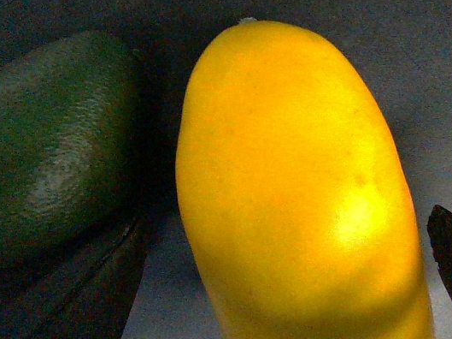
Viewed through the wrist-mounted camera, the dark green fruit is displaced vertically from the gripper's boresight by 25 mm up.
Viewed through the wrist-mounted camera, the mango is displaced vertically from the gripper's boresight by 28 mm up.
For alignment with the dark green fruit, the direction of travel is left.
